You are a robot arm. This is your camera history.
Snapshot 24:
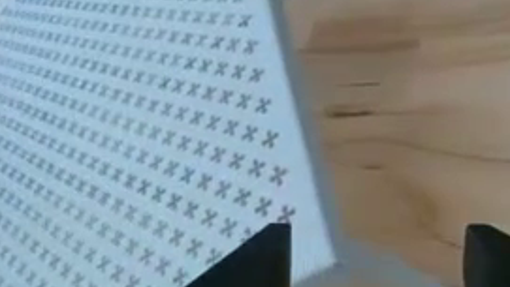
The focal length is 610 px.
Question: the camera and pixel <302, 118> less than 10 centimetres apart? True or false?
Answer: False

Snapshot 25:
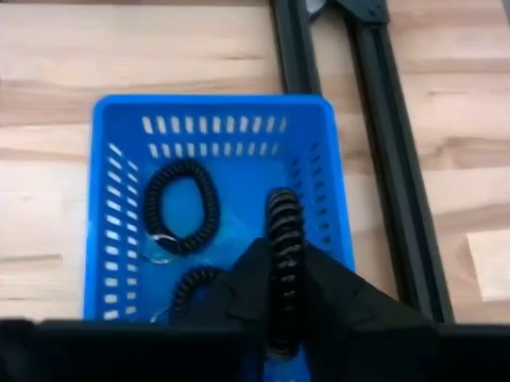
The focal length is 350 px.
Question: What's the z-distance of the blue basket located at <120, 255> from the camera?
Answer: ~16.5 centimetres

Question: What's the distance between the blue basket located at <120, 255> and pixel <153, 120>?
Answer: ~6.8 centimetres

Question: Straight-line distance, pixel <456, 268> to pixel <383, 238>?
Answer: ~5.2 centimetres

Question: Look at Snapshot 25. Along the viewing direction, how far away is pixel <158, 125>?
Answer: ~17.6 centimetres

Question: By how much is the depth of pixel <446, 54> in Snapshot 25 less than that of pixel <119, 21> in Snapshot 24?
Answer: 6.6 centimetres

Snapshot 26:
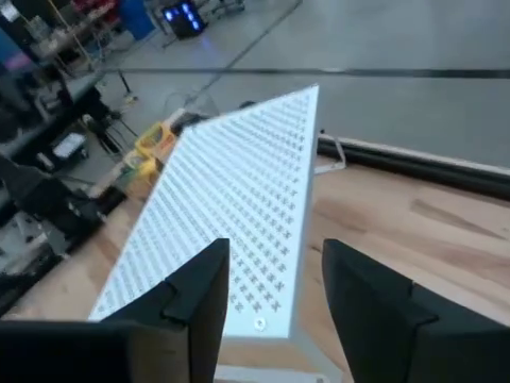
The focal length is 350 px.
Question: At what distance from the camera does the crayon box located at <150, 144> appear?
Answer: ~71.6 centimetres

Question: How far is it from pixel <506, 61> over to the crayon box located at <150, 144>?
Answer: ~197.2 centimetres

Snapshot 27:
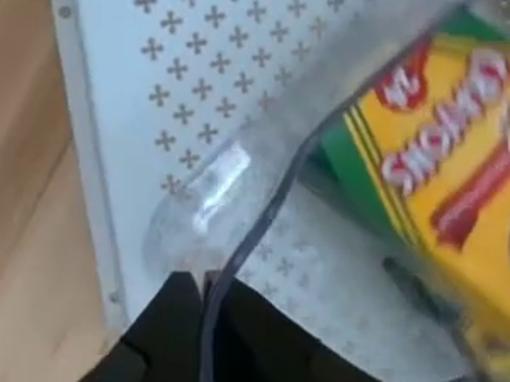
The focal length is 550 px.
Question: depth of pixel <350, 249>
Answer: ~19.7 centimetres

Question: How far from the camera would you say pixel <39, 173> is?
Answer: ~30.5 centimetres

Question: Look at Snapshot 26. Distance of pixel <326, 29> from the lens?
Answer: ~312.6 centimetres

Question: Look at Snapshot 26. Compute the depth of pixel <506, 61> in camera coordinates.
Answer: ~183.2 centimetres

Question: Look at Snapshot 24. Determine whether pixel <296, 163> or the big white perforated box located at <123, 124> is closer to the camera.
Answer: Pixel <296, 163>

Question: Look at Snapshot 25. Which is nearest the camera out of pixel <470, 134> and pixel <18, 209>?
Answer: Pixel <18, 209>

